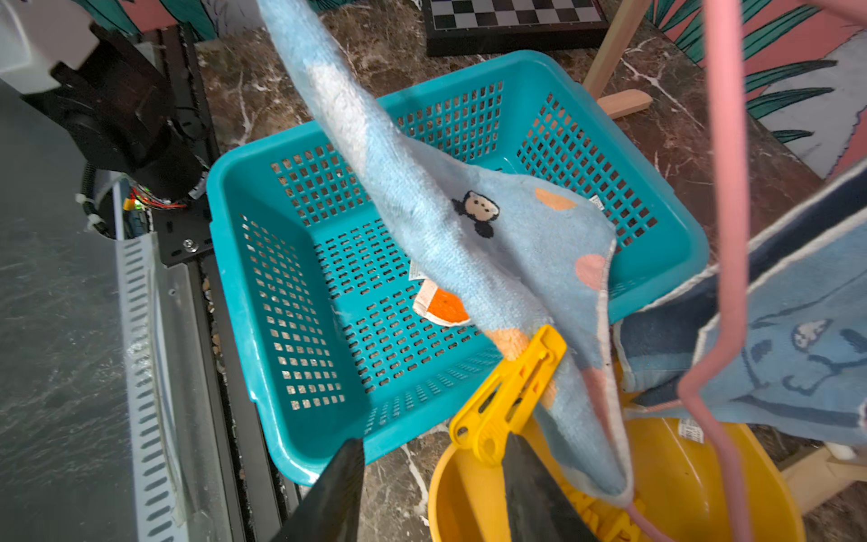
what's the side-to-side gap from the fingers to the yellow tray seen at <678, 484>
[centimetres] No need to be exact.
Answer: Right 22cm.
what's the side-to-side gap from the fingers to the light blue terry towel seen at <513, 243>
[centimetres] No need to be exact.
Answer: Right 7cm.
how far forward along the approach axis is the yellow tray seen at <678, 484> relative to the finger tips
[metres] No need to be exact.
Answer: About 0.10m.
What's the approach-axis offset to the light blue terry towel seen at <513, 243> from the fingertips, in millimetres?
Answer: About 176mm.
